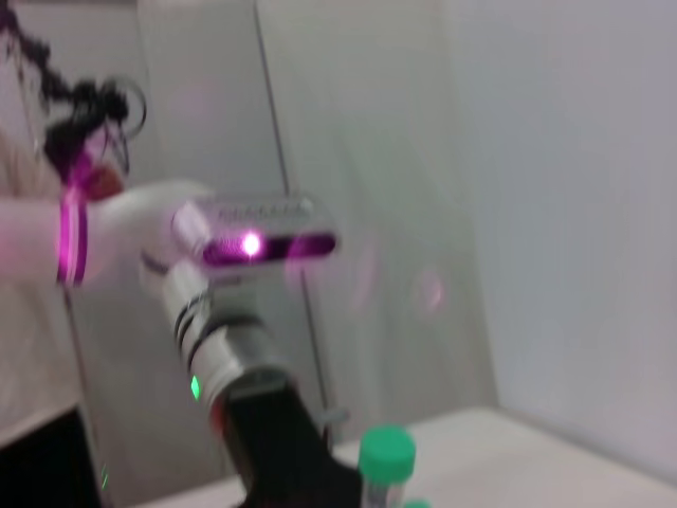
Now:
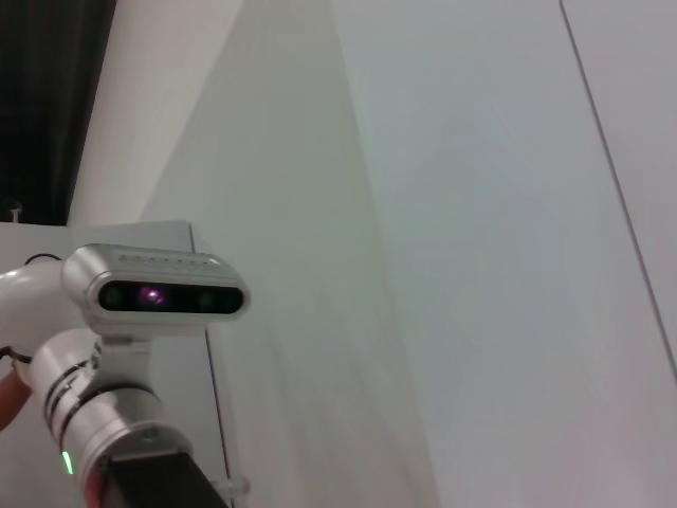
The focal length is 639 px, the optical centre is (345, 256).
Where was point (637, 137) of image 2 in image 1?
out of view
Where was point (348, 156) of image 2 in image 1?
out of view
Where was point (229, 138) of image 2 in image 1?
out of view
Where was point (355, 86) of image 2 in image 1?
out of view
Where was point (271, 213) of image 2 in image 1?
out of view
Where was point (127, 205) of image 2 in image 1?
out of view
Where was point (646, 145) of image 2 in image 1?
out of view
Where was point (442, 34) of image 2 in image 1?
out of view
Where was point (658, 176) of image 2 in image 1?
out of view
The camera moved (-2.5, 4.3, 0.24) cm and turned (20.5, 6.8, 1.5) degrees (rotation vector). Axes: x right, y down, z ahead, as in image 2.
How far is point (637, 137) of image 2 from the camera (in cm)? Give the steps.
In image 1: out of view, so can't triangulate
Depth ≈ 57.6 cm
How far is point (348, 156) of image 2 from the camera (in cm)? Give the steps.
In image 1: out of view, so can't triangulate
Depth ≈ 117.3 cm
